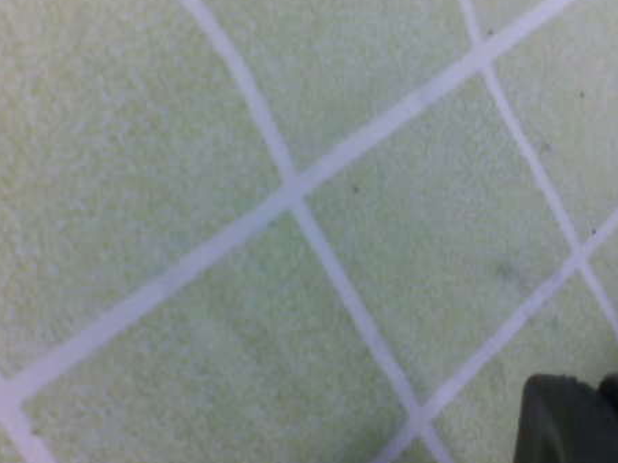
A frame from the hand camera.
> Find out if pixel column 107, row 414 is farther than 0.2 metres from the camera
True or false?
False
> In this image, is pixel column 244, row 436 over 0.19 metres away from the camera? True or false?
False
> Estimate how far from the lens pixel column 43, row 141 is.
It's about 0.097 metres away.
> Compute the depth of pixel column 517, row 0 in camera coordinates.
That's 0.148 metres.
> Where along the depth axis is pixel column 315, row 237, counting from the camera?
0.116 metres.
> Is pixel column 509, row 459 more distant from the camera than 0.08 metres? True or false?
True
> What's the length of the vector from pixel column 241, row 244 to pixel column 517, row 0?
Just about 0.072 metres.
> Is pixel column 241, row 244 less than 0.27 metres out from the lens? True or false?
True
